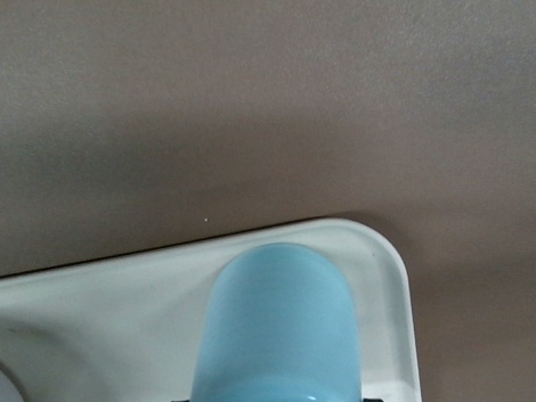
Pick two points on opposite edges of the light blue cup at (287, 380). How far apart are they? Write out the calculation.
Real size ≈ 5.6 cm
Endpoints: (194, 380), (359, 380)
Size in pixels = 359 - 194 = 165 px
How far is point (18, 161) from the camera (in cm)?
18.5
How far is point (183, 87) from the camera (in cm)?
17.7
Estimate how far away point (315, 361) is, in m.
0.141
